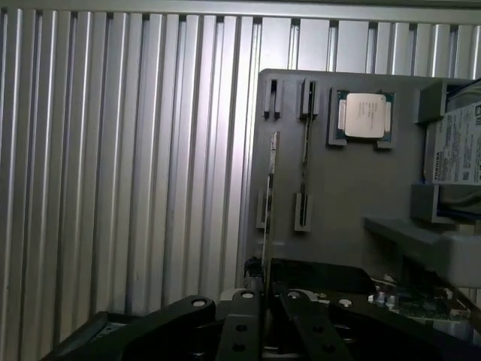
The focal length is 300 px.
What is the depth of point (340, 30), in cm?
30.1
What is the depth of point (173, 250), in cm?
31.2
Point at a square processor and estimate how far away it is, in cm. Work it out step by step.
Pixel: (363, 110)
Endpoints: (339, 114), (386, 116)
Apparent size = √((386 − 339)² + (116 − 114)²) = 47 px
Actual size ≈ 4.3 cm
Distance from the camera = focal length × actual size / apparent size = 300 × 4.3 / 47 = 27.4 cm
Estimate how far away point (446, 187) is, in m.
0.245
